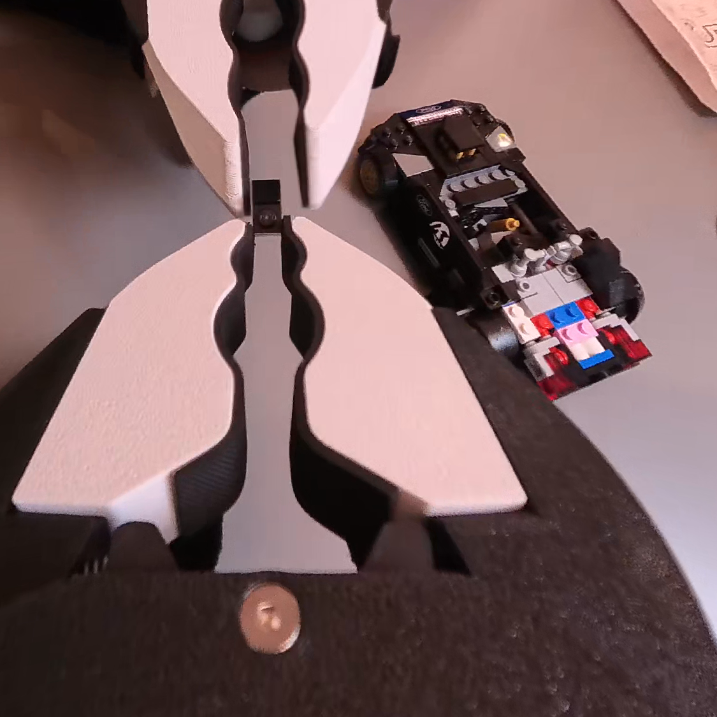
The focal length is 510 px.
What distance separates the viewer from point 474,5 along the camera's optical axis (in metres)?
0.345

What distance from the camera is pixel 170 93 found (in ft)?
0.406

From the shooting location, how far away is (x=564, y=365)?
0.227 m

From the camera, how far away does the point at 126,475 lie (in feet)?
0.218

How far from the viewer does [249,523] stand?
19.8 cm

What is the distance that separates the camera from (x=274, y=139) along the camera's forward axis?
10.39 inches

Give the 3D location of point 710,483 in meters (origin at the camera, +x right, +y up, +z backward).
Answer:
(0.136, -0.044, -0.249)

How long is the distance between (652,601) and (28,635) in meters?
0.063

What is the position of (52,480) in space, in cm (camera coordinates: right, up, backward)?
(-4.0, -1.5, -6.4)

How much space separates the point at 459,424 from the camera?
8.0 centimetres

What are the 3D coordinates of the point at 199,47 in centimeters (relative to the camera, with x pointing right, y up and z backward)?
(-4.4, 8.6, -12.3)

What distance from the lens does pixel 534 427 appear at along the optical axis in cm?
8.2

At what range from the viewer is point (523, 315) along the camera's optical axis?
23.1 cm
